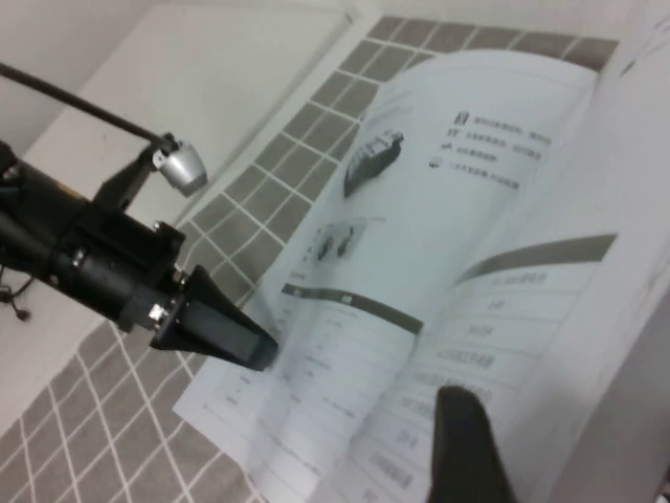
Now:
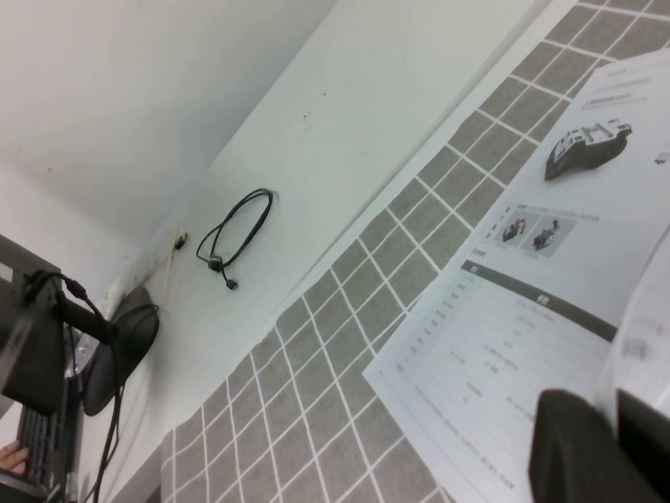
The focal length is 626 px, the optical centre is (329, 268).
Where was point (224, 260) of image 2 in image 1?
[13, 290]
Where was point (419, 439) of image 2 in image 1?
[236, 448]
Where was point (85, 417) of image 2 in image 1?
out of view
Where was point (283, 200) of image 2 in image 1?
hidden
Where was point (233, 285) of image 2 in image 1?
[25, 315]
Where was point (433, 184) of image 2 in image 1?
[241, 200]
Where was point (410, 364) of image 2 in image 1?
[226, 375]
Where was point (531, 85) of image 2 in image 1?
[328, 110]
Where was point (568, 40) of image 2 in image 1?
[359, 70]
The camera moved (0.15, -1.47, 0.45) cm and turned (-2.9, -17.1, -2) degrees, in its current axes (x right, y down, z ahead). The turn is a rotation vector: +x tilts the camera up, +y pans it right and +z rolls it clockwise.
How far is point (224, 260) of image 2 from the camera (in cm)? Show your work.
Match in image 1: (13, 290)
Lens distortion: small
With the camera's turn undone = (13, 290) rotated by (2.9, 17.1, 2) degrees = (222, 251)
Shift in y = 251 - 260 = -9 px, too small to triangulate
Depth by eye ≈ 83.1 cm
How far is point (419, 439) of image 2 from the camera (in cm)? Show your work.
Match in image 1: (236, 448)
Lens distortion: small
With the camera's turn undone = (236, 448) rotated by (2.9, 17.1, 2) degrees = (419, 414)
Shift in y = 414 - 439 = -25 px
Pixels from centre = 414 - 268 = 146 px
Depth = (focal length × move down - pixels from centre × move ahead) / shift = (626 × (-1.47) - 146 × 0.45) / (-25) = (-920.22 - 65.7) / (-25) = -985.92 / (-25) = 39.4 cm
